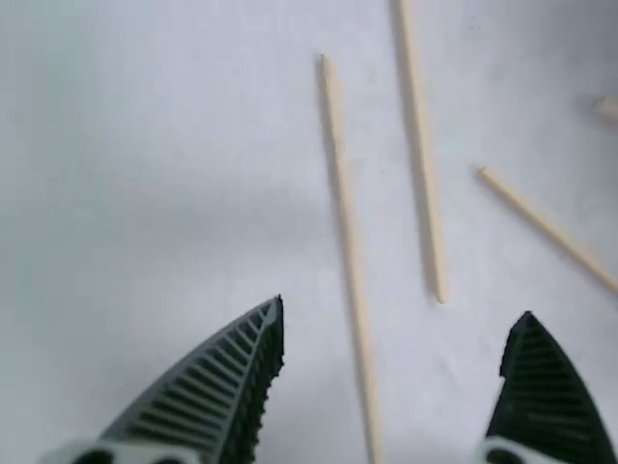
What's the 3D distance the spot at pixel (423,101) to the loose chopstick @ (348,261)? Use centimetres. 7.3 centimetres
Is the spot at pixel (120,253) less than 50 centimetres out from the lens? yes
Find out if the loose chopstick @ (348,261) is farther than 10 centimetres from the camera yes
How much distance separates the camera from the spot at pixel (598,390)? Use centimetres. 18.5 centimetres
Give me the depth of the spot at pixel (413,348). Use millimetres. 195 millimetres
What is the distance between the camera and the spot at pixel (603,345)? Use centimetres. 18.1 centimetres
